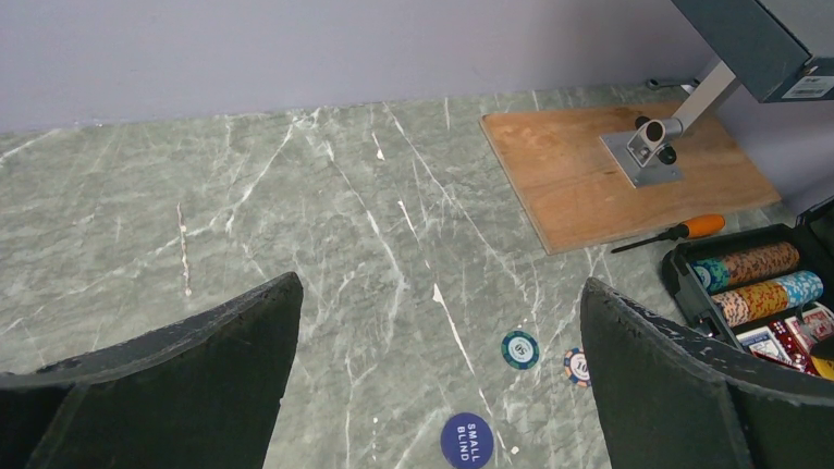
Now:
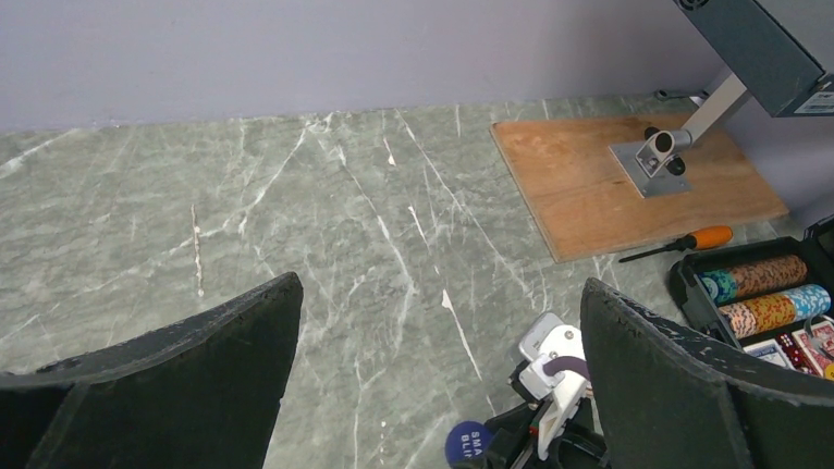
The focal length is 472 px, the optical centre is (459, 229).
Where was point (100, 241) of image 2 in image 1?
[84, 242]
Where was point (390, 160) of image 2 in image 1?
[379, 155]
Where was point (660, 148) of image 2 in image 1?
[651, 137]
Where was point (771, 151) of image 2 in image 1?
[763, 139]
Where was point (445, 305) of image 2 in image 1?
[436, 299]
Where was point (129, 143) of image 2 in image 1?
[112, 142]
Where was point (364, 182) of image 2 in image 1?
[352, 177]
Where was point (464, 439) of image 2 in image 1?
[460, 430]
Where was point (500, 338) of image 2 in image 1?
[492, 332]
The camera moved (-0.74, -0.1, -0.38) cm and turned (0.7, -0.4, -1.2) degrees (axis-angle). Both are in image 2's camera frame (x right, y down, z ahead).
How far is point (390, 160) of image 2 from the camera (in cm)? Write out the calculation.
In image 1: (379, 155)
Lens distortion: small
With the camera's turn undone = (379, 155) rotated by (-0.7, 0.4, 1.2) degrees = (384, 159)
Disparity in x = 384 − 390 = -6 px, too small to triangulate
Depth by eye ≈ 57.8 cm
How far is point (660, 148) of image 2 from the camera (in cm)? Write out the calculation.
In image 1: (651, 137)
Lens distortion: small
With the camera's turn undone = (651, 137) rotated by (-0.7, 0.4, 1.2) degrees = (656, 147)
Disparity in x = 656 − 660 = -4 px, too small to triangulate
Depth by eye ≈ 64.6 cm
